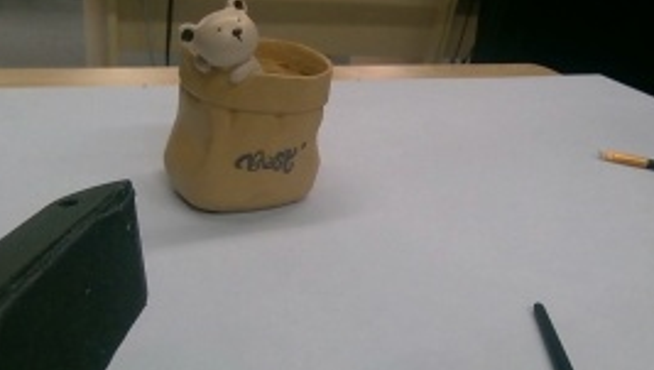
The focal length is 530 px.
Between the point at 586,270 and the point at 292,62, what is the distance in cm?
20.4

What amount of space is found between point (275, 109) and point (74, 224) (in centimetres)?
18.8

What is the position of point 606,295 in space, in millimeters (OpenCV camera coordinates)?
(147, 58, 272)

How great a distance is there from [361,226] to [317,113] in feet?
0.218

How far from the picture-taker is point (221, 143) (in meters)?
0.261

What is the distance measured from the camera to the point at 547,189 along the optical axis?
372mm

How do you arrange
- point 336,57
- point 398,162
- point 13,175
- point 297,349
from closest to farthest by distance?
point 297,349, point 13,175, point 398,162, point 336,57

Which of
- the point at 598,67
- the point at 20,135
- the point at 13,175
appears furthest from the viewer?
the point at 598,67

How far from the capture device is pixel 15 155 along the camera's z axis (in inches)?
11.88

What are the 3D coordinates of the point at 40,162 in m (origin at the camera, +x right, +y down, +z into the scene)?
(-0.158, -0.012, 0.299)

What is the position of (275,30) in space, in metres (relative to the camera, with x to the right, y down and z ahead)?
(-0.164, -0.497, 1.729)

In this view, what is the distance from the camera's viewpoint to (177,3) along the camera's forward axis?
1.551 m

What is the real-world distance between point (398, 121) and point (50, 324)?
1.288 feet

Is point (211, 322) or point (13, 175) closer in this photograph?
point (211, 322)

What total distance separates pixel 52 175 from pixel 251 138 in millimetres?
114

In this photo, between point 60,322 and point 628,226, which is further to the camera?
point 628,226

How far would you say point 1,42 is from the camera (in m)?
2.417

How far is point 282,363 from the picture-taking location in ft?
0.661

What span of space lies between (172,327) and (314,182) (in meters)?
0.142

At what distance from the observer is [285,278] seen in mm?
245

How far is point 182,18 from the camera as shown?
5.181ft

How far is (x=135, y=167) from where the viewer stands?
1.014ft

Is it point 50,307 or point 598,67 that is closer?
point 50,307
